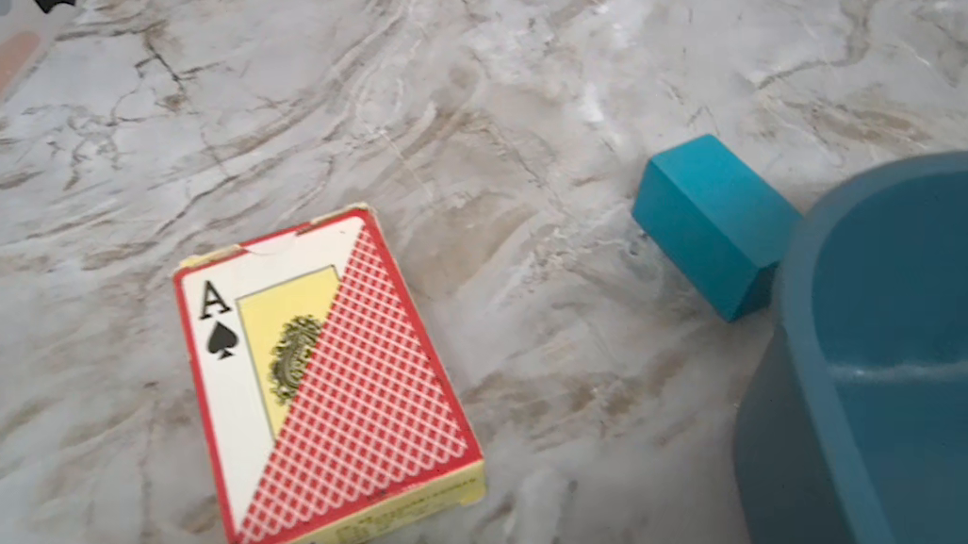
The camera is 16.7 cm above the countertop.
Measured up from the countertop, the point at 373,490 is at 2.1 cm.
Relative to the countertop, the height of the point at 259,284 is 2.1 cm.
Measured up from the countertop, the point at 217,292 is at 2.1 cm.
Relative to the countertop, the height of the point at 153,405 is 0.0 cm.
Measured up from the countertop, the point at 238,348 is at 2.1 cm.
